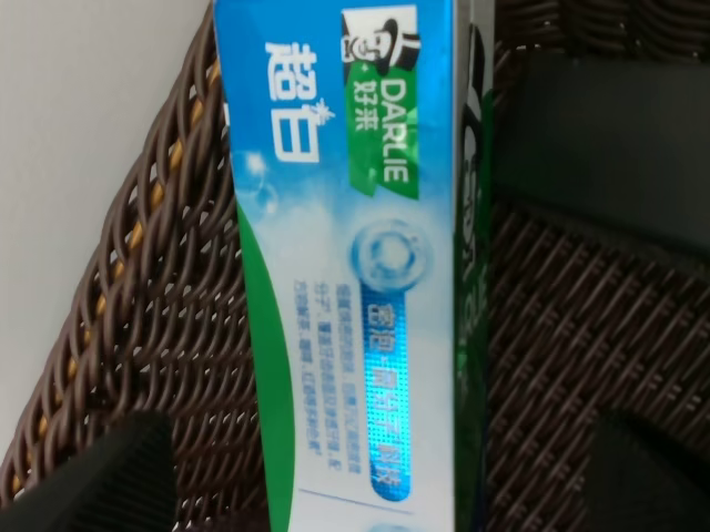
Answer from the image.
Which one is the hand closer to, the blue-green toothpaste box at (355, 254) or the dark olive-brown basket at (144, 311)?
The blue-green toothpaste box
